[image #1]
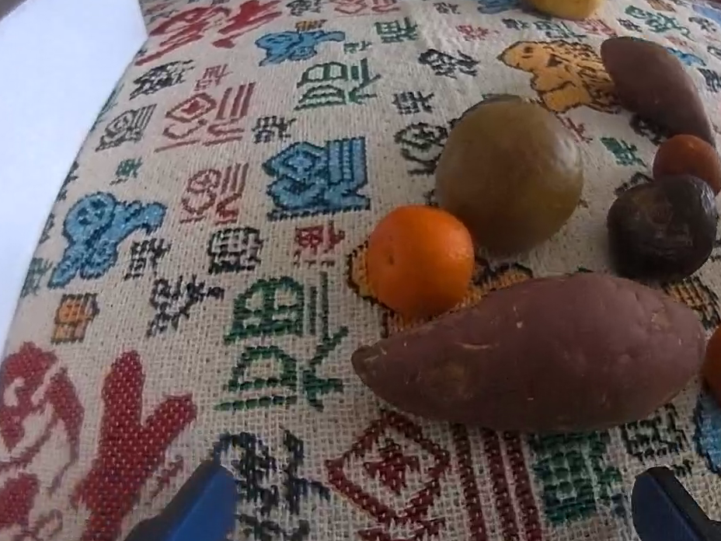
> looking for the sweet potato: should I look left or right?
right
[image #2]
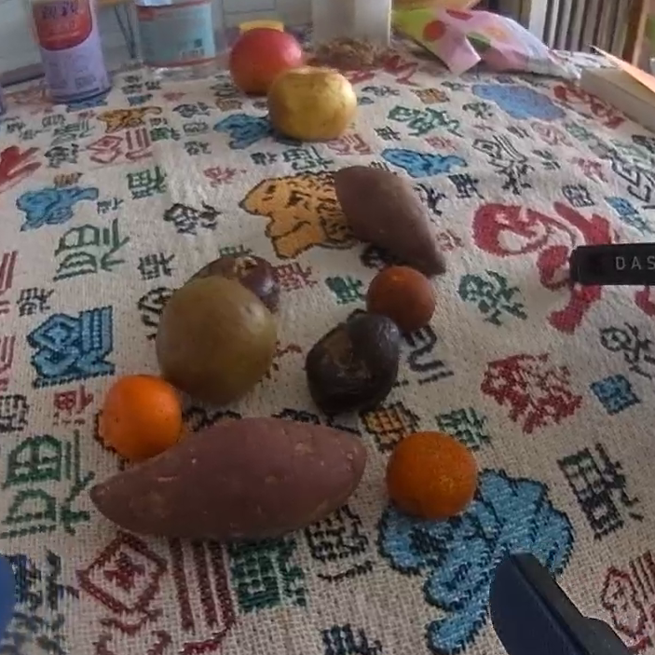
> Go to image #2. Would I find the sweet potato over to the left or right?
left
